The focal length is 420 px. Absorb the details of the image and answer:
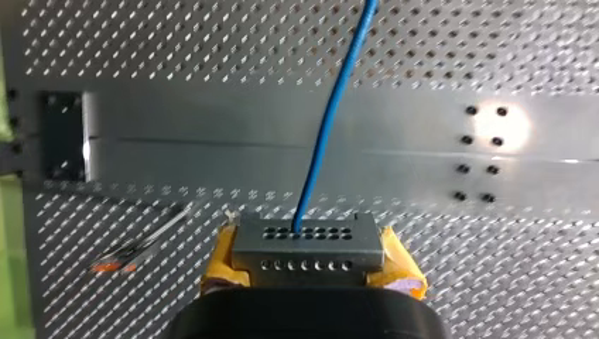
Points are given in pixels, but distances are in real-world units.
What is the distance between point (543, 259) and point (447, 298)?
11.2 cm

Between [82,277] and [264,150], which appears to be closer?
[264,150]

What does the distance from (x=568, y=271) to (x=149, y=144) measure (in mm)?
485

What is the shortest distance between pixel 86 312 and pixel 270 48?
38.6cm

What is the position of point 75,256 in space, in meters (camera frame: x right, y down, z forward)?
(-0.269, 0.089, 0.509)

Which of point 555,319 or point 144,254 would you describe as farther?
point 555,319

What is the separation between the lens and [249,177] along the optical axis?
1.558 ft

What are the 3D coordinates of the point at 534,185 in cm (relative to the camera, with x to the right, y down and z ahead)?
(24.7, 0.5, 45.3)

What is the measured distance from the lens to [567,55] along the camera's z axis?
42.4 centimetres

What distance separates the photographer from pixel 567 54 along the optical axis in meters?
0.424

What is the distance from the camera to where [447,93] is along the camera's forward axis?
44.1 cm

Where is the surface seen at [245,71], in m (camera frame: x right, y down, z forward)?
(-0.060, -0.117, 0.452)

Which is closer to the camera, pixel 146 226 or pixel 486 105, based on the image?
pixel 486 105

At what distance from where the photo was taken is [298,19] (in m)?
0.437

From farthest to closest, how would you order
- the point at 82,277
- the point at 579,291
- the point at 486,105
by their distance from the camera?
the point at 82,277 > the point at 579,291 > the point at 486,105

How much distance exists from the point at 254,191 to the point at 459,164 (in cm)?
22.4

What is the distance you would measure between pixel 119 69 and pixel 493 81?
15.50 inches

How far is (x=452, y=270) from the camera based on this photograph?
1.576ft

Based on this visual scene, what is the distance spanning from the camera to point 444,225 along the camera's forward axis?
18.45 inches

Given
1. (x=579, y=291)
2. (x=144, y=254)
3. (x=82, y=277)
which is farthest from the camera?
(x=82, y=277)

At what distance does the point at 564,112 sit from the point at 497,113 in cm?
6.6

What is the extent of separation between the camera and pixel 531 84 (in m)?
0.432

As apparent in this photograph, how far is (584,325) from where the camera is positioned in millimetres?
479
